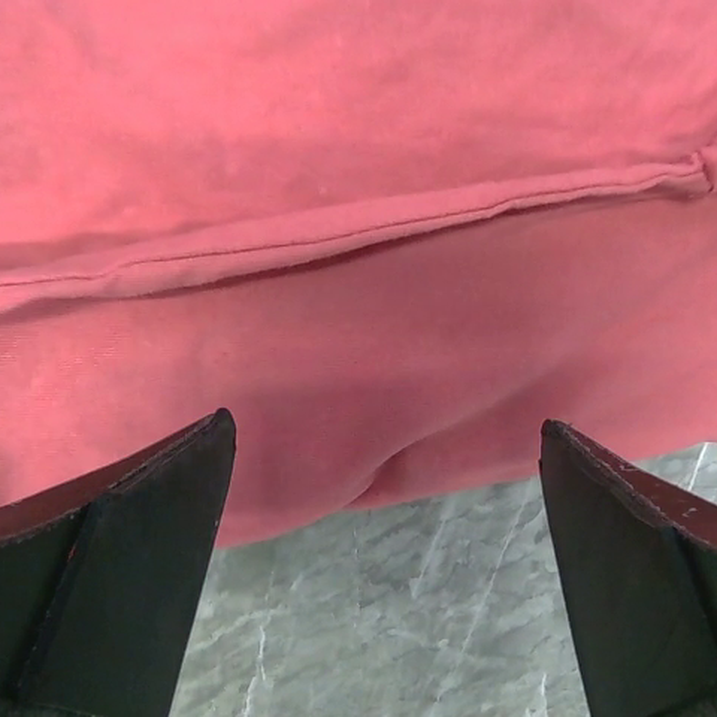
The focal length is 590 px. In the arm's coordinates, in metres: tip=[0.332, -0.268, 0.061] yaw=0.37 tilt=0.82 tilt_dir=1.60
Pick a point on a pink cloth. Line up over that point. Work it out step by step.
Pink cloth: at (259, 197)
Going straight down, the gripper lands at: (343, 399)
Error right in the picture ≈ -0.027 m
Error up in the picture ≈ 0.064 m
Picture right, in the arm's axes = (cos(yaw), sin(yaw)) = (cos(0.37), sin(0.37)) = (0.932, 0.362)
Picture up, in the arm's axes = (-sin(yaw), cos(yaw)) = (-0.362, 0.932)
Move = error right × picture right + error up × picture up = -0.027 × (0.932, 0.362) + 0.064 × (-0.362, 0.932) = (-0.048, 0.050) m
Goal = tip + move = (0.332, -0.268) + (-0.048, 0.050) = (0.284, -0.218) m
Distance to move = √((-0.048)² + 0.050²) = 0.069 m
Lined up already (within 0.02 m)? 0.069 ≥ 0.02, so no
